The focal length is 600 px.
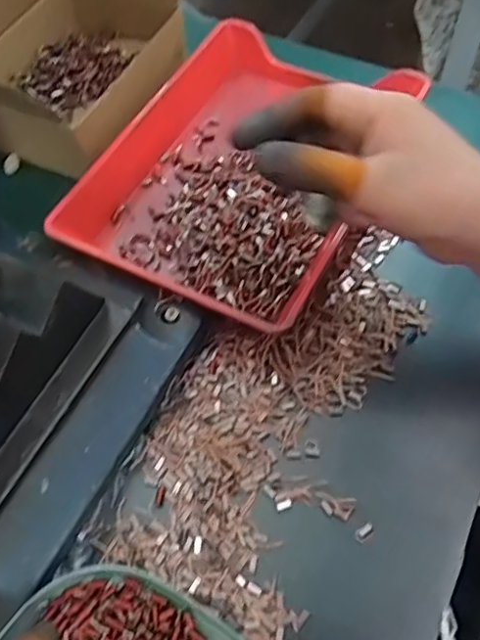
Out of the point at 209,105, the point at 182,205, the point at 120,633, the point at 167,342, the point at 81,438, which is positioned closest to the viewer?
the point at 120,633

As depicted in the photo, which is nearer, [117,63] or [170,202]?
[170,202]

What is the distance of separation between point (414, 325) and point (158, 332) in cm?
15.7

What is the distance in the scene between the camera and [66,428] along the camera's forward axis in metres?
0.313

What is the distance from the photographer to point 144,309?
1.172ft

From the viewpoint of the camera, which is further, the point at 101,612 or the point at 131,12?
the point at 131,12

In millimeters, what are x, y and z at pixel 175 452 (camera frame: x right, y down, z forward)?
(-36, 74, 330)

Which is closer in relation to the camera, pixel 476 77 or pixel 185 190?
pixel 185 190

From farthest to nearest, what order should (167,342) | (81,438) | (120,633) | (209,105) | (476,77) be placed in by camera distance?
(476,77)
(209,105)
(167,342)
(81,438)
(120,633)

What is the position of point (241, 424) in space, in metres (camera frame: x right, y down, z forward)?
(0.001, 0.060, 0.338)

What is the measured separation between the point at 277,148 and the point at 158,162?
19.1 centimetres

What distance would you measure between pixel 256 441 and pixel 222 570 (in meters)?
0.070

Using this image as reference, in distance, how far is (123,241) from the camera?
1.340 ft

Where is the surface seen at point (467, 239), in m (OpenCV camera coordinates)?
(0.105, -0.037, 0.276)

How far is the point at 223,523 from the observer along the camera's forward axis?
12.14 inches

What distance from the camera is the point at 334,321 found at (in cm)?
37.1

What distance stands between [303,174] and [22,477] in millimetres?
203

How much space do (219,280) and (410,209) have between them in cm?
14.1

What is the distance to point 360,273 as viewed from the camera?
1.282 feet

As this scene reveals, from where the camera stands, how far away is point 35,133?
0.420 m

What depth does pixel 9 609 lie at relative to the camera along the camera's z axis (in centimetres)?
28.0

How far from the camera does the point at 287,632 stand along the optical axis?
0.281 m

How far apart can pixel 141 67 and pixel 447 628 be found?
406mm
